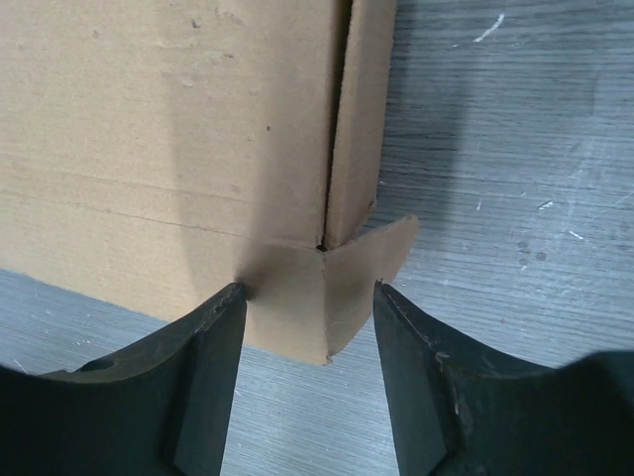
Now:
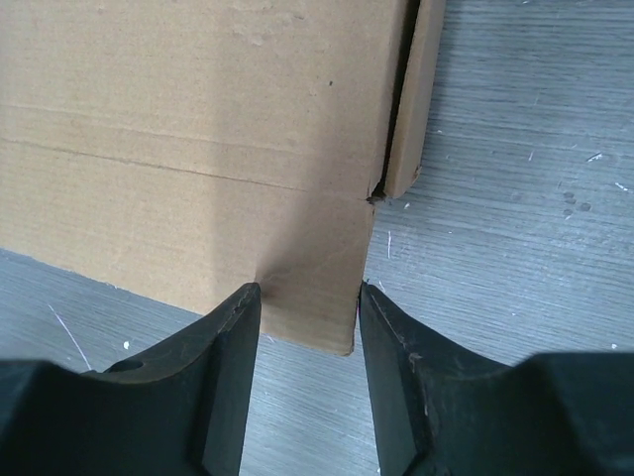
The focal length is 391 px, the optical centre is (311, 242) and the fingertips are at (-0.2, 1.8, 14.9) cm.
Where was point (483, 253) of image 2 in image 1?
[441, 305]
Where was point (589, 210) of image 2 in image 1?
[546, 260]
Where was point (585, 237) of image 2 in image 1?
[544, 287]
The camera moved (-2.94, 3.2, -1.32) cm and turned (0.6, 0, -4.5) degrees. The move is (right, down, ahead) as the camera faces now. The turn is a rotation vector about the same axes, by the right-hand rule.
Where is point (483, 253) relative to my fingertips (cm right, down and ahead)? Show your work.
Match in image 1: (441, 305)
Lens distortion: small
With the camera's turn undone = (441, 305) rotated by (-0.6, 0, 4.5) degrees = (436, 319)
Parallax in y = 319 - 253 = 66 px
Pixels from centre = 319 - 242 = 77 px
Depth = (focal length · move down - pixels from centre · move ahead) / parallax = (391 · 3.2 - 77 · (-1.32)) / 66 = (1251.2 - (-101.64)) / 66 = 1352.84 / 66 = 20.5 cm
Right of the camera = (x - centre x) · depth / focal length = (483 - 311) · 20.5 / 391 = 9.0 cm
Down from the camera = (y - centre y) · depth / focal length = (253 - 242) · 20.5 / 391 = 0.6 cm
From the fingertips = (right, down, depth) - fingertips = (9.0, 0.6, 20.5) - (-0.2, 1.8, 14.9) = (9.2, -1.2, 5.6) cm
Would closing now pinch that exact spot? no
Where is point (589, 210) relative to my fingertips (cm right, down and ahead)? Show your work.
Match in image 1: (546, 260)
Lens distortion: small
With the camera's turn undone = (546, 260) rotated by (-0.6, 0, 4.5) degrees = (544, 283)
Parallax in y = 283 - 210 = 73 px
Pixels from centre = 283 - 242 = 41 px
Depth = (focal length · move down - pixels from centre · move ahead) / parallax = (391 · 3.2 - 41 · (-1.32)) / 73 = (1251.2 - (-54.12)) / 73 = 1305.32 / 73 = 17.9 cm
Right of the camera ≈ 13.0 cm
Down from the camera ≈ -1.5 cm
From the fingertips = (right, down, depth) - fingertips = (13.0, -1.5, 17.9) - (-0.2, 1.8, 14.9) = (13.2, -3.3, 3.0) cm
Would closing now pinch that exact spot? no
